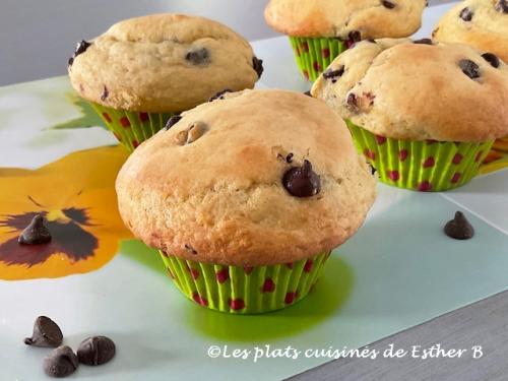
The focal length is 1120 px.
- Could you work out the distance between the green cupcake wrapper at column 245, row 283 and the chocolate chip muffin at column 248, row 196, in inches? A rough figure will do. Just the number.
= 1
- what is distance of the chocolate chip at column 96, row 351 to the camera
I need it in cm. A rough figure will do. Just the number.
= 32
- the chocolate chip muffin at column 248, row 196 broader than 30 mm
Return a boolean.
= true
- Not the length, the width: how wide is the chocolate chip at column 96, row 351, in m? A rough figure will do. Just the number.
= 0.01
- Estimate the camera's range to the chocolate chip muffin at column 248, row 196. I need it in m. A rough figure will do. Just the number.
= 0.32
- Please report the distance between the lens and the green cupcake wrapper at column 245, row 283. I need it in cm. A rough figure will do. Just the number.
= 34
